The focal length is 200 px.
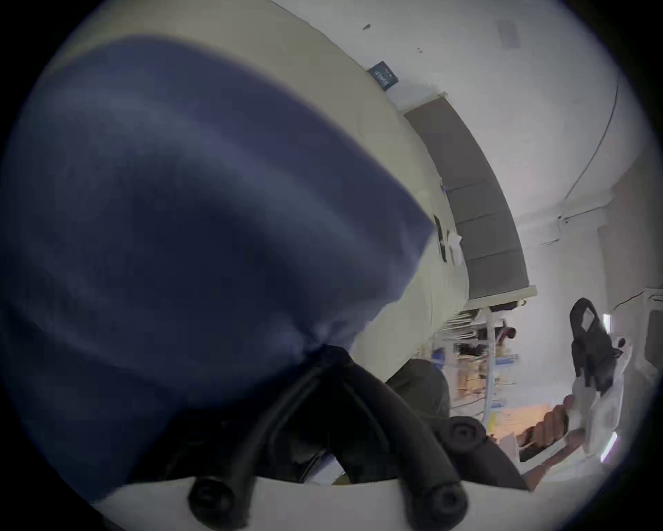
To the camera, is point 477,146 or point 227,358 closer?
point 227,358

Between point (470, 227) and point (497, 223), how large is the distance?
126 millimetres

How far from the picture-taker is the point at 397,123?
558mm

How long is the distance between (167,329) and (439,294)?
473 mm

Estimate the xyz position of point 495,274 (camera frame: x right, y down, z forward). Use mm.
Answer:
(655, 32, 606)

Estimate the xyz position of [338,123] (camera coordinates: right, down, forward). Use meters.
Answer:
(0.008, -0.180, 0.204)

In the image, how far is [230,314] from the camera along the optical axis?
99 mm

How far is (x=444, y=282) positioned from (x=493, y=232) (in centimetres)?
43.0

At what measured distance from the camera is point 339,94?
0.238 meters

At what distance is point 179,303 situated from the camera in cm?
8.3

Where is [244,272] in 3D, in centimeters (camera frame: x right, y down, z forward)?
(-5.2, 0.3, 11.0)

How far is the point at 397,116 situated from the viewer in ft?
2.037

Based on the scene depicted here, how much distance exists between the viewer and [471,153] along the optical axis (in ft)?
2.196

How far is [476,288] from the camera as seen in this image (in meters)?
0.654

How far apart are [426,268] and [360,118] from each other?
31.2 centimetres

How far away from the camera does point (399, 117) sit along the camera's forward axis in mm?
655

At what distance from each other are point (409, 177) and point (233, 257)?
42.4 centimetres

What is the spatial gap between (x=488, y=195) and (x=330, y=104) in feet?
2.626

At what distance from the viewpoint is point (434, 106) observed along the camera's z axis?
30.63 inches
